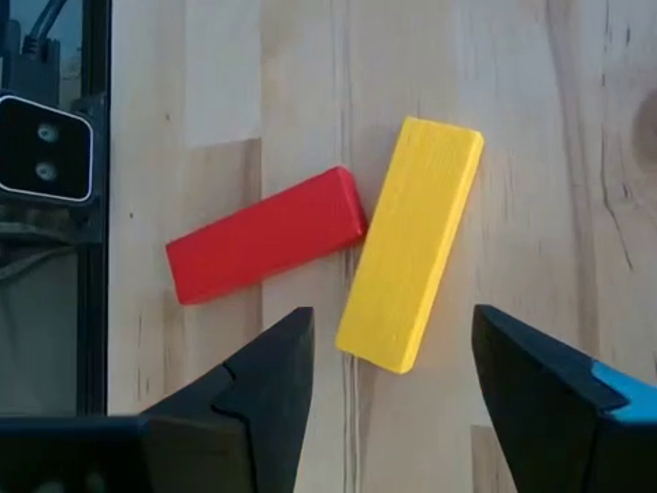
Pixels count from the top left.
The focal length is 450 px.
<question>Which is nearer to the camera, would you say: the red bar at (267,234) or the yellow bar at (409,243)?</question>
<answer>the yellow bar</answer>
